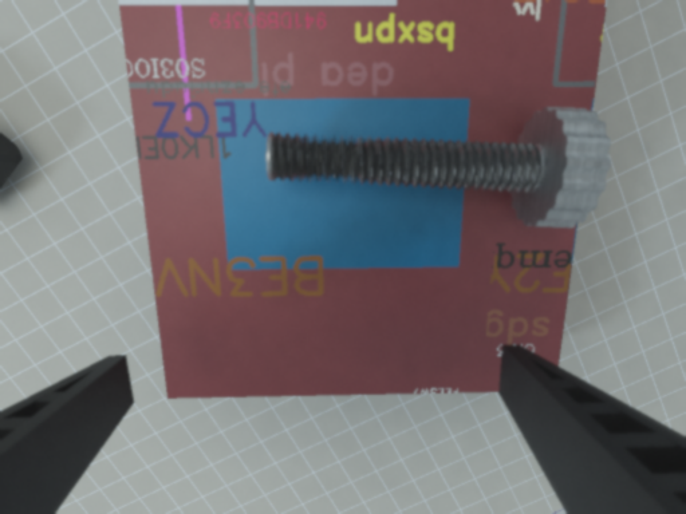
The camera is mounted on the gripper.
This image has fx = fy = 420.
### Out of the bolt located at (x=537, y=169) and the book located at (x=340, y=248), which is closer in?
The bolt is nearer.

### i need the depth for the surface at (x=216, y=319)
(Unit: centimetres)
Roughly 12.7 centimetres from the viewpoint.

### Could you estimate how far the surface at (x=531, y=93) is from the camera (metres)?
I'd say 0.113 metres.

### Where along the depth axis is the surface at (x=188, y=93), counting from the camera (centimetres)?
11.1 centimetres, roughly.

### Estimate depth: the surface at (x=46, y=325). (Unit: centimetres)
15.4 centimetres or so.

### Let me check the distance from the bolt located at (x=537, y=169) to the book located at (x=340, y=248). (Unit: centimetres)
Approximately 5.5 centimetres.

